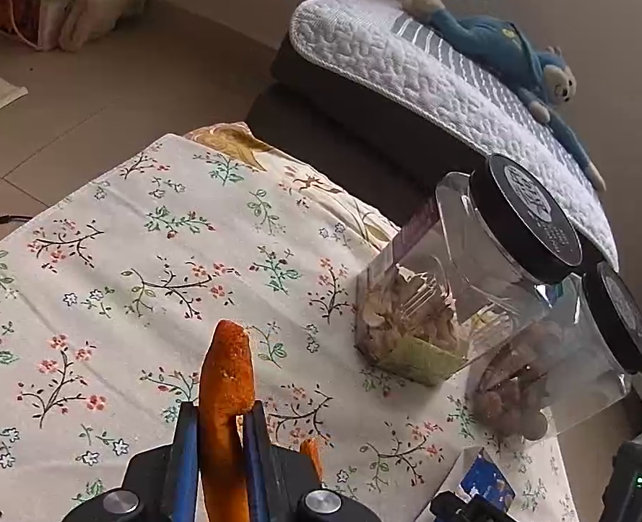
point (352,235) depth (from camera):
40.2 cm.
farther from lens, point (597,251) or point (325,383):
Point (597,251).
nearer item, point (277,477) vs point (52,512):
Point (277,477).
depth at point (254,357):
28.8 cm.
